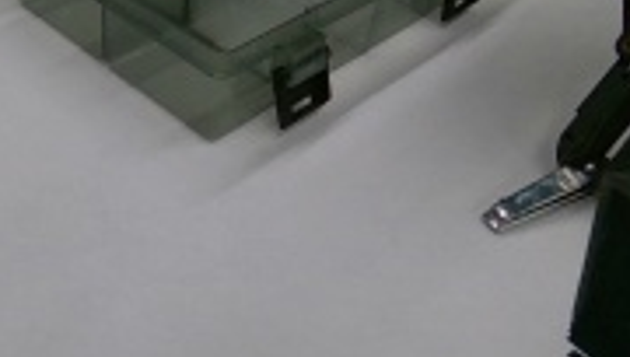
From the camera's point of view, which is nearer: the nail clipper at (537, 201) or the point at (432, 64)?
I'd say the nail clipper at (537, 201).
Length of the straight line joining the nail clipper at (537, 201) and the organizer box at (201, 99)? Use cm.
Roughly 12.6 centimeters.
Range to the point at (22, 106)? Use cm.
It's roughly 28.3 centimeters from the lens.
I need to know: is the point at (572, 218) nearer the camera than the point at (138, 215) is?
No
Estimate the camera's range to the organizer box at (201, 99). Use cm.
It's roughly 28.4 centimeters from the lens.
